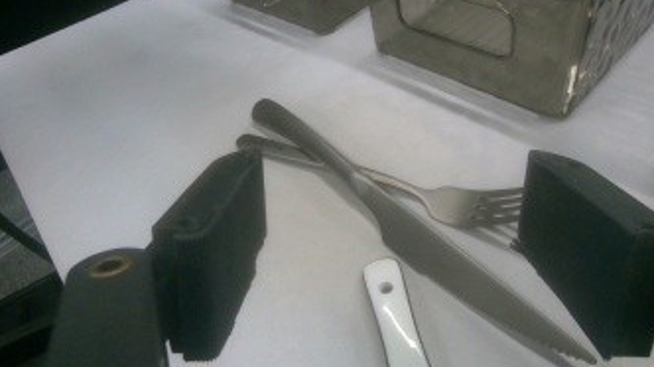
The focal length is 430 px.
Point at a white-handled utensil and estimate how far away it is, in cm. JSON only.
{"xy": [391, 312], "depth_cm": 17.5}
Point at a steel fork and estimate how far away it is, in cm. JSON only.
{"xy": [450, 200], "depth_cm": 22.0}
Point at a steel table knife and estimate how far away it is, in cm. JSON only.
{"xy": [400, 227], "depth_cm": 21.3}
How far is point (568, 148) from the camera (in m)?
0.231
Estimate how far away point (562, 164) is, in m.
0.091
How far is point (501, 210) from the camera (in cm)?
20.9
